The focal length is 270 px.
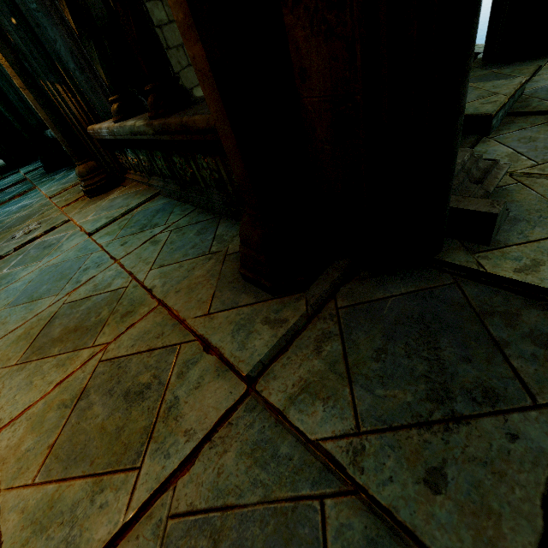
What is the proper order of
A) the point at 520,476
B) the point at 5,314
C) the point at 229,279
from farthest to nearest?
the point at 5,314, the point at 229,279, the point at 520,476

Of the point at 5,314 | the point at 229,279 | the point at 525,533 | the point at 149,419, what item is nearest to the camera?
the point at 525,533

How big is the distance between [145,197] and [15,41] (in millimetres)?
2144

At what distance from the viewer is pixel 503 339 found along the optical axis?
1030 millimetres

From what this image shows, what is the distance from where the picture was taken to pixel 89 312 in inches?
75.2

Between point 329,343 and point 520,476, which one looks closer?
point 520,476

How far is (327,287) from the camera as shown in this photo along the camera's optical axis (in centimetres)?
141

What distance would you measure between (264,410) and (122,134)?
9.95 ft

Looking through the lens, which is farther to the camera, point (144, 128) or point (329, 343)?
point (144, 128)

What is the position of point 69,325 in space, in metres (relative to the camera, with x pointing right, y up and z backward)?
(-1.39, -0.35, -1.87)

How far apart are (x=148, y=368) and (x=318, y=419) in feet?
2.96

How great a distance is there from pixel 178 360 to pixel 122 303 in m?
0.79

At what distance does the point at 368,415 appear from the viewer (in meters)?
0.97

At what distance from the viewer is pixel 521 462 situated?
30.7 inches

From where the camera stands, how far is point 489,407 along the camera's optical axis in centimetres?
89

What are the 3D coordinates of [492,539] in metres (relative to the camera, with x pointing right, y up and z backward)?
(0.55, -0.67, -0.69)

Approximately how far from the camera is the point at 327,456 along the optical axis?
917mm

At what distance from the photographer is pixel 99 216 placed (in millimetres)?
3232

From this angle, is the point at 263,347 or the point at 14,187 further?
the point at 14,187

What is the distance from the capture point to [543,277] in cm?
112

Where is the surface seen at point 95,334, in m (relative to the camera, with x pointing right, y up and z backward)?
(-1.12, -0.38, -1.72)

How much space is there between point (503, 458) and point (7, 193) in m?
8.66

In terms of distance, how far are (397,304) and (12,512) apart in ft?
5.88
